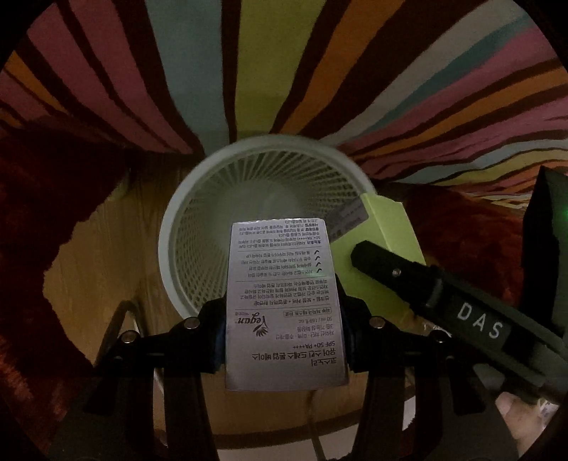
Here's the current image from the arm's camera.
### Am I right that point (334, 142) is closer to the camera than point (345, 114), or not? Format: JSON
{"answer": false}

### What depth would a depth sensor at the camera report for point (386, 57)? Measure in cm. Format: JSON
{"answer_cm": 6.9}

### Which is closest to the camera between point (321, 122) and point (372, 78)? Format: JSON
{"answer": "point (372, 78)"}

### Estimate the camera's range to point (300, 127). Measure in cm. Format: JSON
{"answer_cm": 16.8}

### For this image, is point (141, 332) less than 66cm away from the camera? Format: JSON
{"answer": true}

### Distance of point (141, 332) relative to point (334, 142)? Measure in cm. Format: JSON
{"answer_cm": 55.2}

